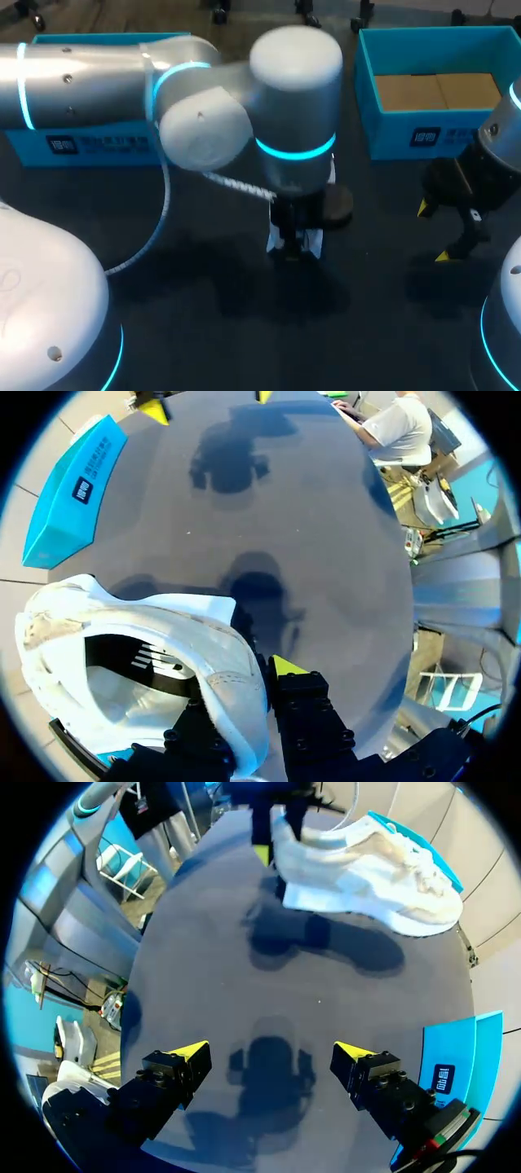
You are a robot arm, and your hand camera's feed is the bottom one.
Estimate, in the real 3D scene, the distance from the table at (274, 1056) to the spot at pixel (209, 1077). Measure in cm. Approx. 11.4 centimeters
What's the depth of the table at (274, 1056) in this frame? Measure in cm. Approx. 24.8 centimeters
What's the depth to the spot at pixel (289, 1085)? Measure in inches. Approx. 9.2 inches
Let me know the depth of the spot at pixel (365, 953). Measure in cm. Approx. 29.2 centimeters
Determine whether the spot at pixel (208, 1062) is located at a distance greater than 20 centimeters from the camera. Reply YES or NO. NO
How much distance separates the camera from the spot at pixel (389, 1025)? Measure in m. Approx. 0.253 meters
